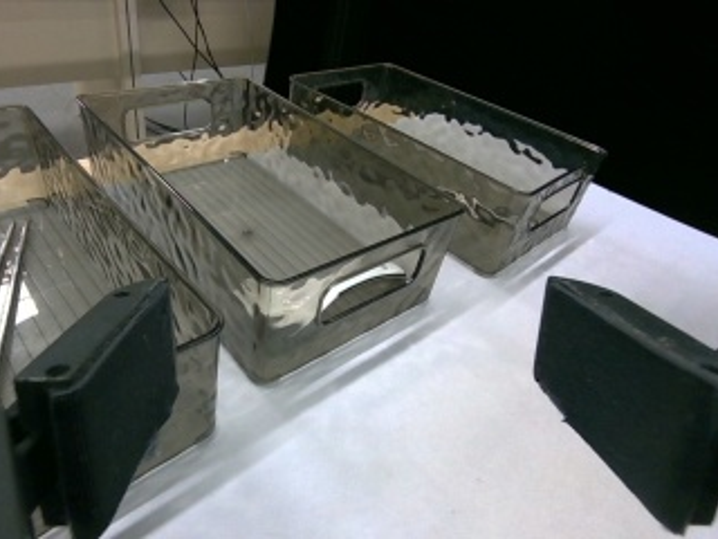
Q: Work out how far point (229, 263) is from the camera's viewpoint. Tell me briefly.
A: Roughly 24.1 cm.
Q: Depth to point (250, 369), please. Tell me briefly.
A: That's 26.8 cm.
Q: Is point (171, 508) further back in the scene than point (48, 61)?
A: no
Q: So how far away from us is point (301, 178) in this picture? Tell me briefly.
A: It's about 42.8 cm away.
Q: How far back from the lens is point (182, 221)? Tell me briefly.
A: Its depth is about 27.1 cm.
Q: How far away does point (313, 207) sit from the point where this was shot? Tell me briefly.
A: I'd estimate 42.5 cm.
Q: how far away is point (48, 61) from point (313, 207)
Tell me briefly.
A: 133.5 cm or so.
